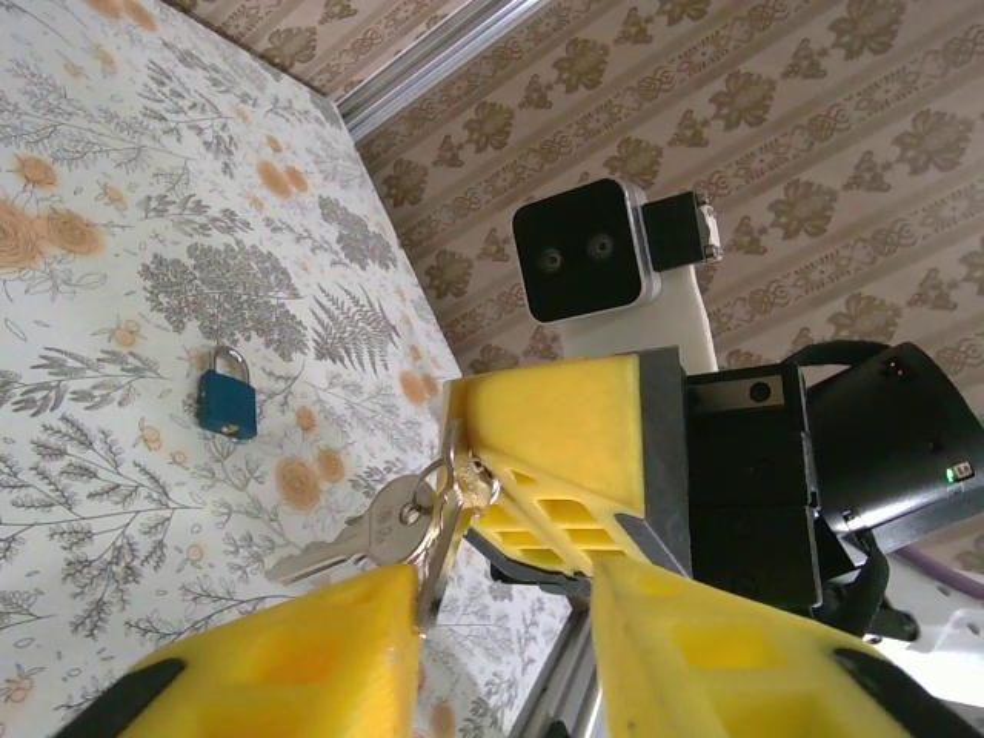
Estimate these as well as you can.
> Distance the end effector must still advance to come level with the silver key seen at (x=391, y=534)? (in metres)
0.021 metres
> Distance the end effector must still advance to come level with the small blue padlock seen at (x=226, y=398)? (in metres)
0.257 metres
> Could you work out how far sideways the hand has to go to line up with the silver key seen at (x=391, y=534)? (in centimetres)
left by 2.3 centimetres
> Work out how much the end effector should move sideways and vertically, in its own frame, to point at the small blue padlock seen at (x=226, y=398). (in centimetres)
left by 17.2 centimetres, then down by 10.7 centimetres
